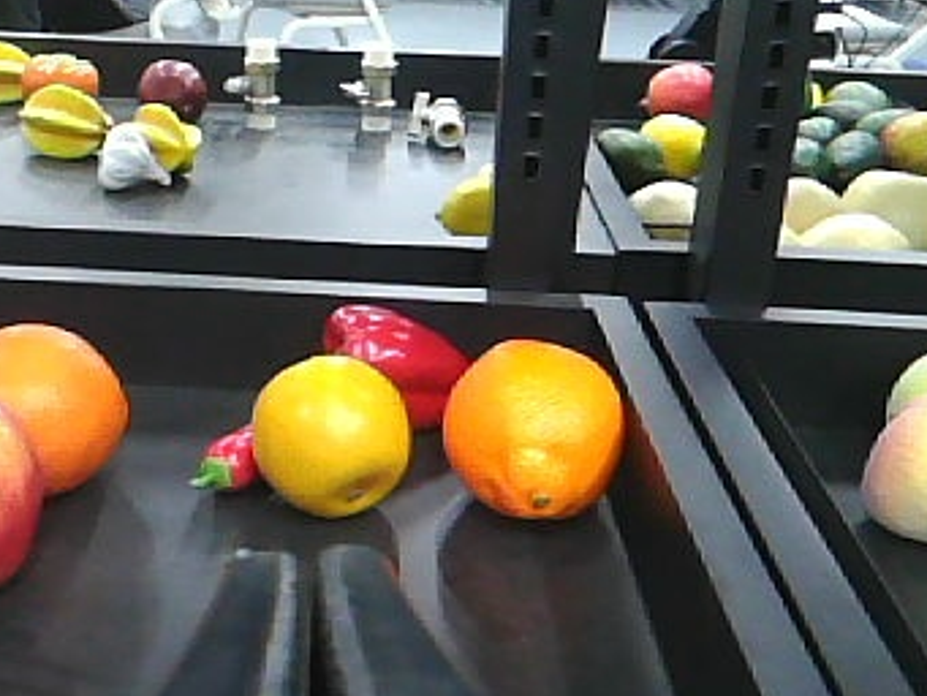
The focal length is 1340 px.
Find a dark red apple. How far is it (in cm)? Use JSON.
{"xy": [175, 85], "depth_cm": 146.0}
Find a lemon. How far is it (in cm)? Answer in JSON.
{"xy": [333, 420], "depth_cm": 67.5}
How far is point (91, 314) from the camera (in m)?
0.853
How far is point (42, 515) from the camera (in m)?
0.704
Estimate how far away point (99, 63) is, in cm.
159.1
